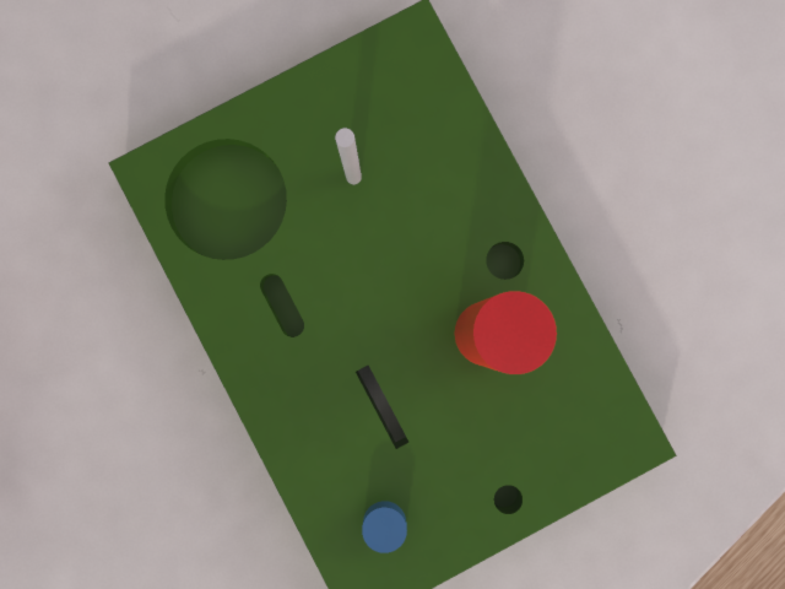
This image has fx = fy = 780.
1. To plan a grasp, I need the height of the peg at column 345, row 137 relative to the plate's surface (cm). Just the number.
5
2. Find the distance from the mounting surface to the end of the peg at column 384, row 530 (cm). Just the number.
1
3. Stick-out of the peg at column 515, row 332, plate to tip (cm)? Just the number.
6
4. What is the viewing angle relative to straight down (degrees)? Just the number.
3
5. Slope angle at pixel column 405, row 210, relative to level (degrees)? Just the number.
0
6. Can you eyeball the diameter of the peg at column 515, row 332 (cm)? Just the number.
2
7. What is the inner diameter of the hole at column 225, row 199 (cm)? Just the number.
4
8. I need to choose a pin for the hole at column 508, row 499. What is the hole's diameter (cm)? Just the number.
1
